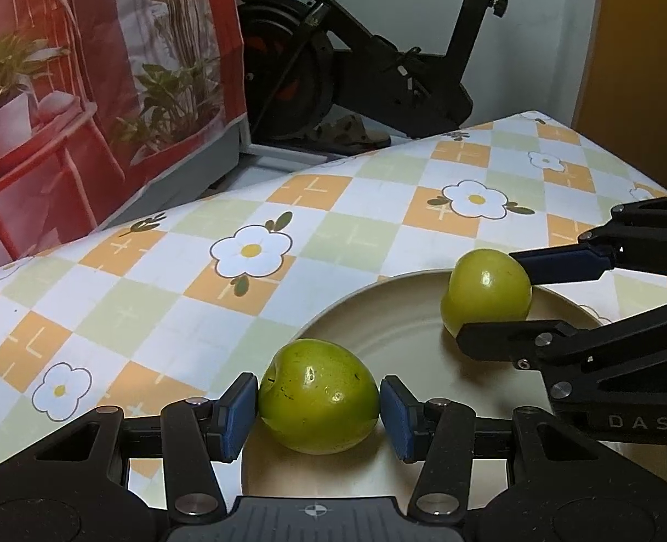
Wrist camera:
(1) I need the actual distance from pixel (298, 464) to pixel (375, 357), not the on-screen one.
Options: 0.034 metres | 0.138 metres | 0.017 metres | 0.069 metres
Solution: 0.069 metres
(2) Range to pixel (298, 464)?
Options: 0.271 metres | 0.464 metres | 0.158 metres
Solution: 0.158 metres
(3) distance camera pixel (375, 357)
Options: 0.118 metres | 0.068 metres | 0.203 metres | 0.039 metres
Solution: 0.203 metres
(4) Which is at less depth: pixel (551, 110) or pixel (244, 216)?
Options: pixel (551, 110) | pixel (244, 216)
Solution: pixel (244, 216)
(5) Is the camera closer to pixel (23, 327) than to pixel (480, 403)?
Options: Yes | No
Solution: No
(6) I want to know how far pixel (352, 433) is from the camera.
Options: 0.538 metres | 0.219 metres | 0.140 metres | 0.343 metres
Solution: 0.140 metres
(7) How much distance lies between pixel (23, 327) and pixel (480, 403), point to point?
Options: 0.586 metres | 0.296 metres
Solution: 0.296 metres
